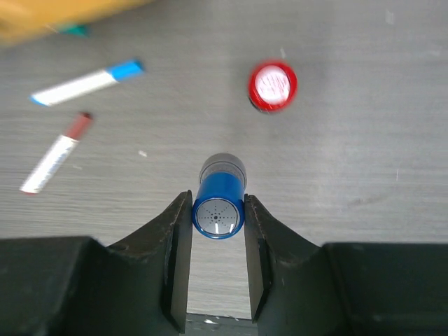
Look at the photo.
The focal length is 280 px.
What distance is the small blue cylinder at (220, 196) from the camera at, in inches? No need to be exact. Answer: around 5 in
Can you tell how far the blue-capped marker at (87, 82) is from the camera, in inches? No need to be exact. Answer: around 11 in
